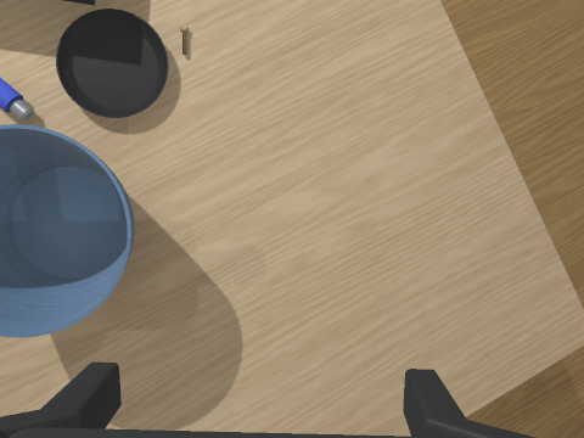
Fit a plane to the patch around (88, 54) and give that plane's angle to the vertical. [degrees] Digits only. 90
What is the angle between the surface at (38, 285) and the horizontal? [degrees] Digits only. 78
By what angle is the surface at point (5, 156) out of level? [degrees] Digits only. 79
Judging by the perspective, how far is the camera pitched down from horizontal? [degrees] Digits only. 82
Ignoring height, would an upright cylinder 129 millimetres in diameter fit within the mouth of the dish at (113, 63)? No
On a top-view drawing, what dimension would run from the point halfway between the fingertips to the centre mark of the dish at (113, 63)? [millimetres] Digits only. 191
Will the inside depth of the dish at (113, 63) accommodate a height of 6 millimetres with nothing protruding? Yes
